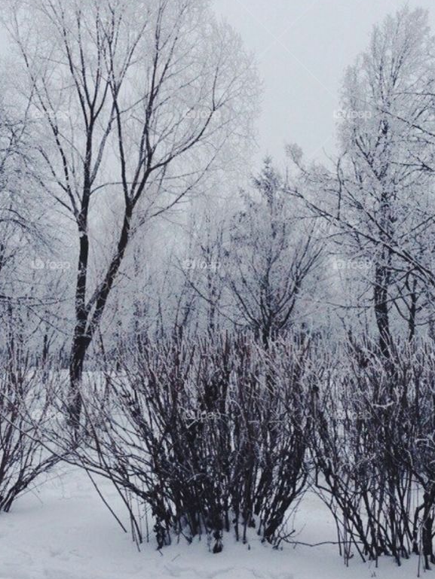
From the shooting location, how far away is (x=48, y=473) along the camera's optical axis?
882 centimetres

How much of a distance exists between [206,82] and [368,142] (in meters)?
4.60

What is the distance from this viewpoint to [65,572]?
18.7ft

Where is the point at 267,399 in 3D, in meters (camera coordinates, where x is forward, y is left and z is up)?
(5.90, -0.43, -0.94)

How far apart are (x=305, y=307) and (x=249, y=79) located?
7.74 m

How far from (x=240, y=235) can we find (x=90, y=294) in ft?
28.0

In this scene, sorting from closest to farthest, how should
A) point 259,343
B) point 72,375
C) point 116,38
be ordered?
point 259,343, point 72,375, point 116,38

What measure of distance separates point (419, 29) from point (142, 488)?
1351cm

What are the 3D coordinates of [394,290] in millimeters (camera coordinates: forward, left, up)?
(18051, -4703, 7)

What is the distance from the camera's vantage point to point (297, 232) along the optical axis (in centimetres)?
2108

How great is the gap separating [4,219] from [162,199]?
3.74 meters

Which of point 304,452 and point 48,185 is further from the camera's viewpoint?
point 48,185

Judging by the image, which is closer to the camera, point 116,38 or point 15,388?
point 15,388

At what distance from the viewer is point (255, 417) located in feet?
19.4

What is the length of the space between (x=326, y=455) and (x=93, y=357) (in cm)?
250

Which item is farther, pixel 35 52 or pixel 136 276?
pixel 136 276

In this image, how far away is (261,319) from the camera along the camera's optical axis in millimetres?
19222

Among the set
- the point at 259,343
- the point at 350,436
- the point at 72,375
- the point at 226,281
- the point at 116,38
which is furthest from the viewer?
the point at 226,281

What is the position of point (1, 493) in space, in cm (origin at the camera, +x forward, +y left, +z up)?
(735, 233, -219)

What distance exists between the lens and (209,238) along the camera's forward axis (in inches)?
1093

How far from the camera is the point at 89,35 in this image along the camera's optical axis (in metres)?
14.1

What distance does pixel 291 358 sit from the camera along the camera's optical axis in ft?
20.5

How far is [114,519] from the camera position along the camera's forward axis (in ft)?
22.5
